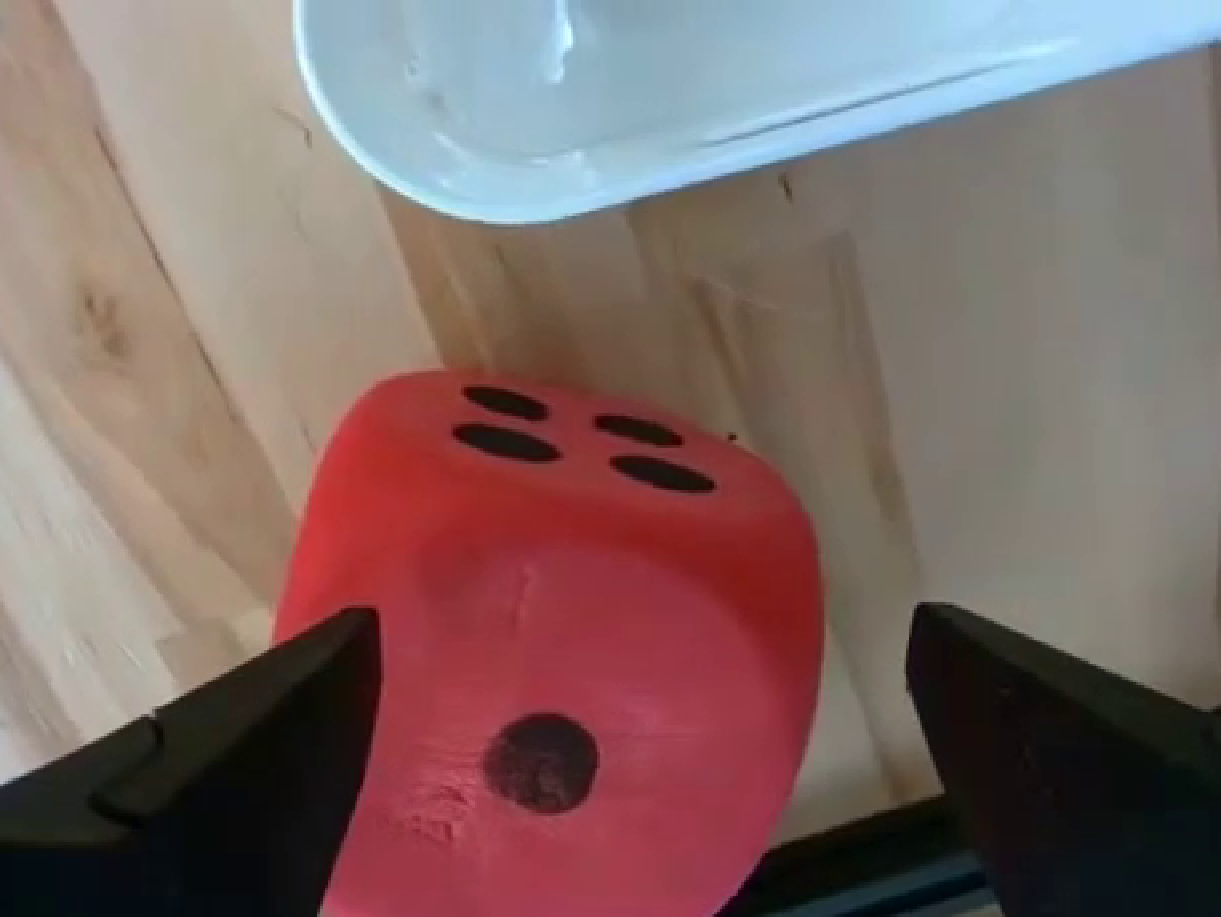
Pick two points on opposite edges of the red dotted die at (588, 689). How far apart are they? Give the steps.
Physical span ≈ 7.6 cm
Edges: (276, 627), (809, 734)
Span in pixels = √((809 − 276)² + (734 − 627)²) = 544 px
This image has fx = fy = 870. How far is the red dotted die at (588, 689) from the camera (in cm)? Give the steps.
Depth = focal length × physical span / span in pixels = 870 × 7.6 / 544 = 12.2 cm
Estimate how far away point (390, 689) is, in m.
0.113
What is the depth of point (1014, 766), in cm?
8.6
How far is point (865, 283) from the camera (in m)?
0.183
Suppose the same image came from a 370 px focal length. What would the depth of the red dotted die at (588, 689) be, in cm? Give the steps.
Depth = focal length × physical span / span in pixels = 370 × 7.6 / 544 = 5.2 cm
